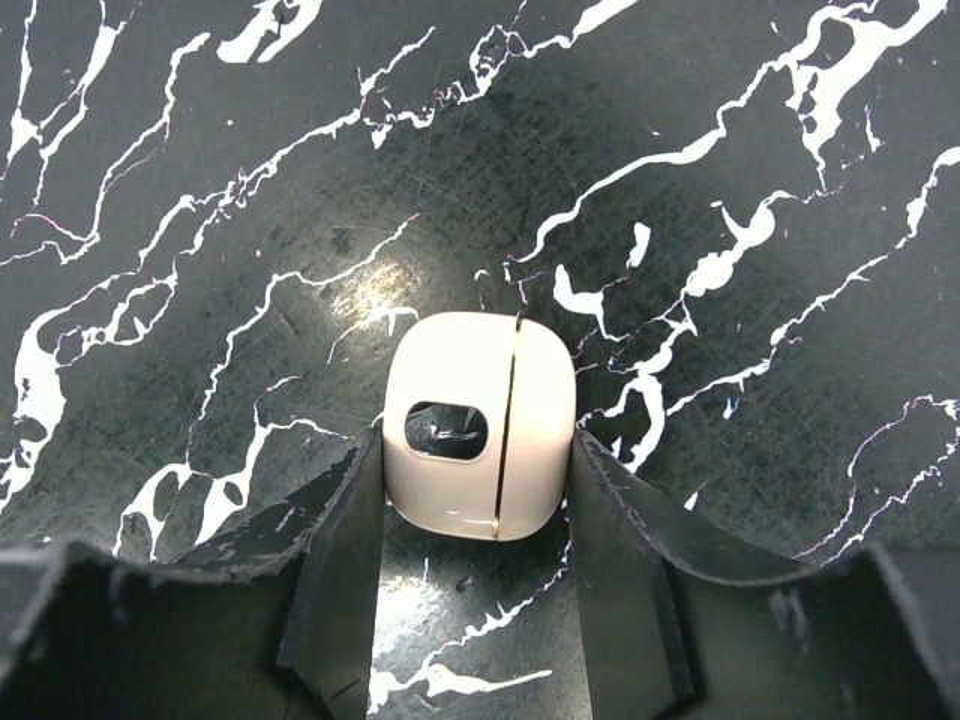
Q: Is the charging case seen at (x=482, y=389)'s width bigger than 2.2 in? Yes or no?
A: no
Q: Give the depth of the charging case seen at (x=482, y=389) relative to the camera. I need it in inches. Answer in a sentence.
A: In this image, the depth of the charging case seen at (x=482, y=389) is roughly 5 in.
